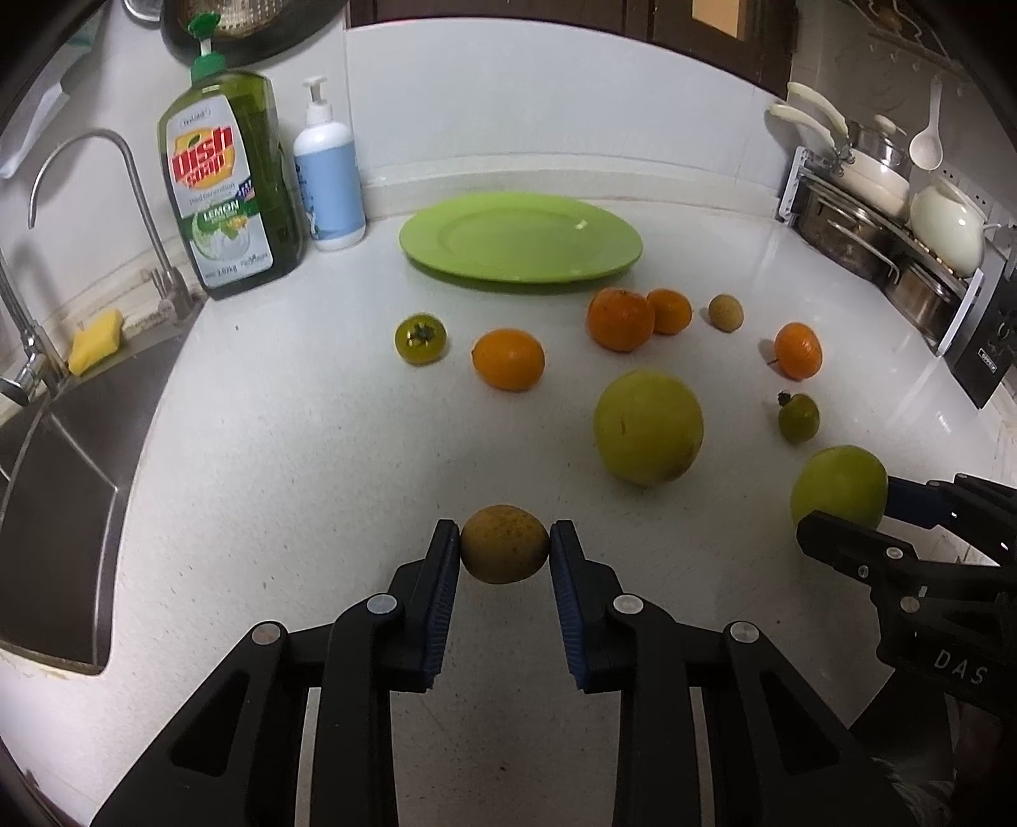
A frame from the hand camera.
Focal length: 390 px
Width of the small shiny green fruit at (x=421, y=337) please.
~3.0 cm.
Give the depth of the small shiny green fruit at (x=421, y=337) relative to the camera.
~20.6 cm.
